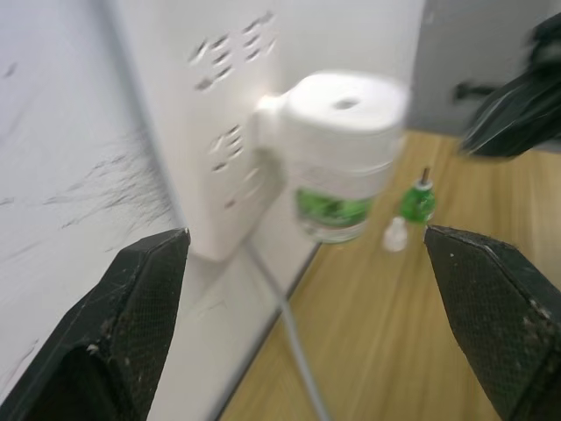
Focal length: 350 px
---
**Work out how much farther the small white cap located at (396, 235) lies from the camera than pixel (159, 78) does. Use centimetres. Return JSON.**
{"answer_cm": 29.3}

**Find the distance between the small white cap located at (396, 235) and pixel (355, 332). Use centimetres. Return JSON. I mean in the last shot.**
{"answer_cm": 13.4}

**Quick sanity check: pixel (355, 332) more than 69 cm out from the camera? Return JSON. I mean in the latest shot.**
{"answer": false}

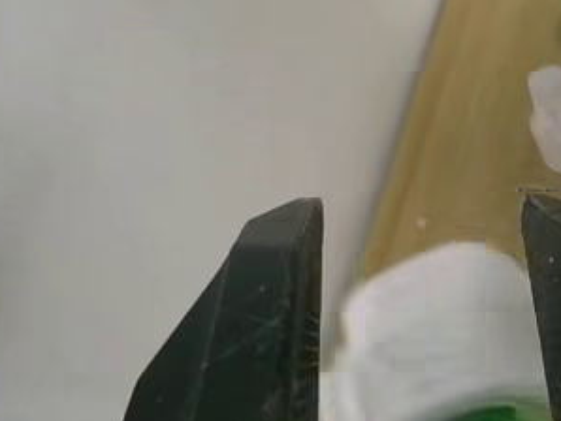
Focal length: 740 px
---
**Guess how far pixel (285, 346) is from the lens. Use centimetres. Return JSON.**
{"answer_cm": 6.9}

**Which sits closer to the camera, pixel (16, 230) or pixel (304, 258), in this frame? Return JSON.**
{"answer": "pixel (304, 258)"}

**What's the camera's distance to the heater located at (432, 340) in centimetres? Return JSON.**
{"answer_cm": 21.5}

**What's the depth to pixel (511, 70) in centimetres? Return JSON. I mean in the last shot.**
{"answer_cm": 33.1}

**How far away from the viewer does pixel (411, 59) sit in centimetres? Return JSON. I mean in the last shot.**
{"answer_cm": 36.9}

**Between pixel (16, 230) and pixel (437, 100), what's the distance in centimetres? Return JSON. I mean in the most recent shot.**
{"answer_cm": 21.3}

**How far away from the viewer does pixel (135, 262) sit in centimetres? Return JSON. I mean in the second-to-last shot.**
{"answer_cm": 7.2}

